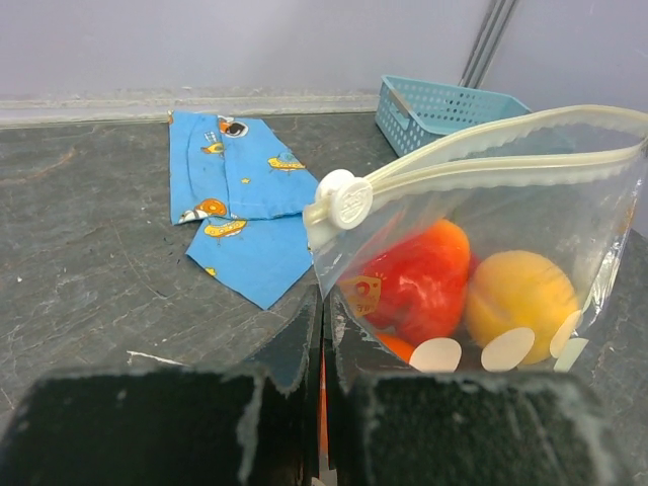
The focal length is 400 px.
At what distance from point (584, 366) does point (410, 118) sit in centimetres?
38.9

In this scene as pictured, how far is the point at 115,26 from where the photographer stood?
20.28 inches

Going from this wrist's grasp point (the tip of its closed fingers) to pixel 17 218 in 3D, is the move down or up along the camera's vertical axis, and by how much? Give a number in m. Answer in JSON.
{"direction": "up", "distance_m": 0.043}

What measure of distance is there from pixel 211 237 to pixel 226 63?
1.137 feet

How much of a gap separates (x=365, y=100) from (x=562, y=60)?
377 mm

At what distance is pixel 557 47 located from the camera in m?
0.74

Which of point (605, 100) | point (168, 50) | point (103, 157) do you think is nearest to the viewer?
point (103, 157)

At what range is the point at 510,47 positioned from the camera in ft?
2.68

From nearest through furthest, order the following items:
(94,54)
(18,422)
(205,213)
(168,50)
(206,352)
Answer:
(18,422) → (206,352) → (205,213) → (94,54) → (168,50)

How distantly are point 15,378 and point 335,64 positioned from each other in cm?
65.4

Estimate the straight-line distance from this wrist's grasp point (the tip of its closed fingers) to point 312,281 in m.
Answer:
0.26

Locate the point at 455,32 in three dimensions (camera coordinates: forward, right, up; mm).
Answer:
(809, 258, 432)

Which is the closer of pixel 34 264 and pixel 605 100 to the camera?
pixel 34 264

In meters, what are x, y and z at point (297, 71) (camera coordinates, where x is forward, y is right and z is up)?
(0.690, -0.058, 0.300)

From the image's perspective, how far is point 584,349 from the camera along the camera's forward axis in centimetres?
41.7

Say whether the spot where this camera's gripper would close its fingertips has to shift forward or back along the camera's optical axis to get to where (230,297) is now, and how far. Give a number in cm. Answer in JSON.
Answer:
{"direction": "forward", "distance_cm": 21.8}

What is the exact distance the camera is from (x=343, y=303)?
0.12 meters

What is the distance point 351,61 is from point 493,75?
34.4 centimetres

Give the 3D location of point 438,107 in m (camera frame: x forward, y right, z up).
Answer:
(0.755, 0.208, 0.258)

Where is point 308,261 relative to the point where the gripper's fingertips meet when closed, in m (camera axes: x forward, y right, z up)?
(0.272, -0.021, -0.001)

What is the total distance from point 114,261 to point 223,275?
0.10 metres

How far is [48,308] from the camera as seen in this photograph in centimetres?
31.9

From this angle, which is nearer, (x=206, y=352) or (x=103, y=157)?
(x=206, y=352)

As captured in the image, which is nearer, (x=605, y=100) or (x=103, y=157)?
(x=103, y=157)

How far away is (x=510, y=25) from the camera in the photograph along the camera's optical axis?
80.5 centimetres

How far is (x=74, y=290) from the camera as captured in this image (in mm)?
337

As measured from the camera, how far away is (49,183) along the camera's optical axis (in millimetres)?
427
